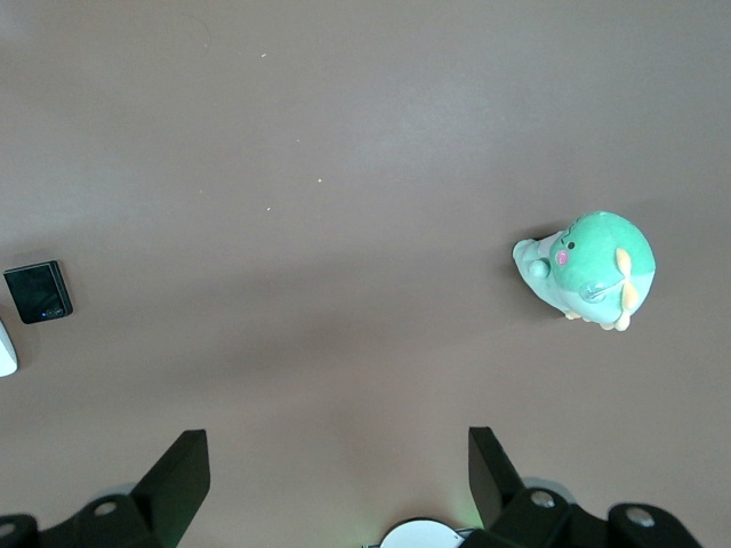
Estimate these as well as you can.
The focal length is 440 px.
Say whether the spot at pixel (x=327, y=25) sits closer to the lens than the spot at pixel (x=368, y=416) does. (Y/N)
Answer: Y
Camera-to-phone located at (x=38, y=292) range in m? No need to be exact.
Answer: 0.64 meters
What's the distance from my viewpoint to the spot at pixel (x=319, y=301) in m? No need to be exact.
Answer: 0.65 meters
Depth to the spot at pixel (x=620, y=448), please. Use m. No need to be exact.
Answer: 0.69 meters
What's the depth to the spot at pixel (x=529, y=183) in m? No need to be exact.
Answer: 0.61 meters
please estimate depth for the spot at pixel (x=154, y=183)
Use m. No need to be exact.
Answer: 0.62 meters
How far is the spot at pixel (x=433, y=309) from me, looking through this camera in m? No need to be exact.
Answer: 0.65 meters
